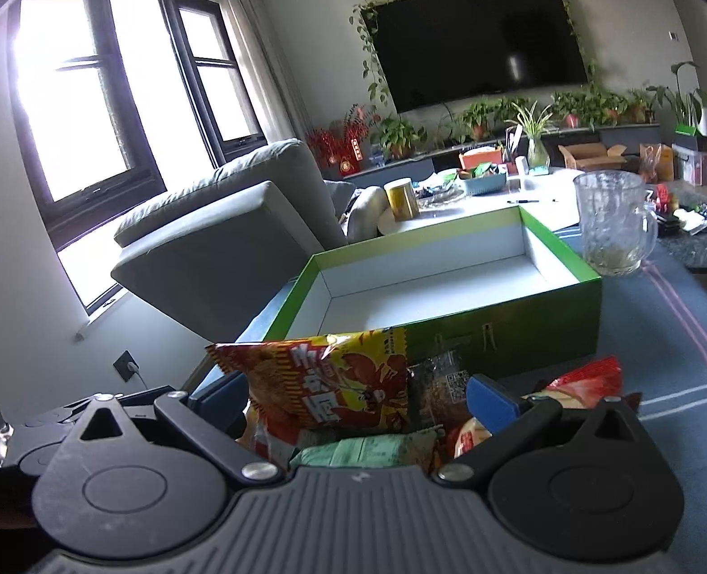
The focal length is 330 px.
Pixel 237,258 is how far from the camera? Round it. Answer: 63 centimeters
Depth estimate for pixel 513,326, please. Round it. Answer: 21 centimeters
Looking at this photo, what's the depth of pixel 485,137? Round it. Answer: 199 centimeters
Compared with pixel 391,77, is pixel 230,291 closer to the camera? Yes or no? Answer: yes
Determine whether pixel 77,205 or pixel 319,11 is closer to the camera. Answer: pixel 77,205
